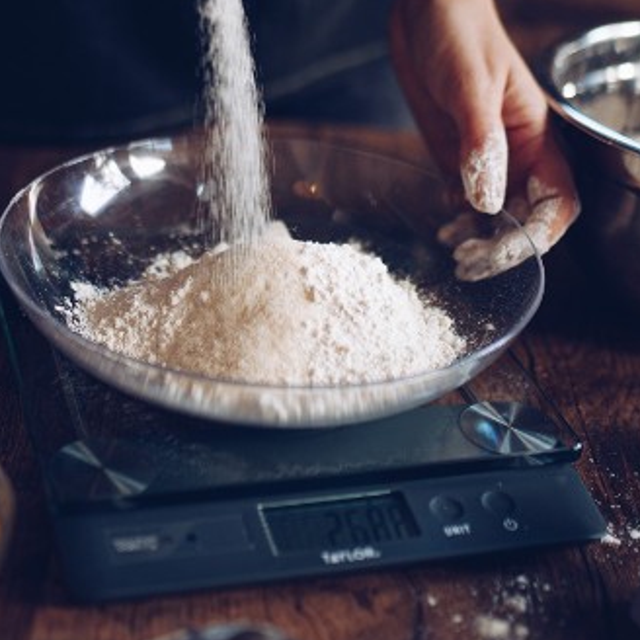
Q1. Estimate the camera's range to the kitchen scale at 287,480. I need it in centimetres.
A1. 66.1 centimetres

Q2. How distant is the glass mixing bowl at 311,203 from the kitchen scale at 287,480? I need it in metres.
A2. 0.198 metres

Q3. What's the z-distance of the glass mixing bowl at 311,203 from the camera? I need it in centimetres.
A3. 83.5 centimetres

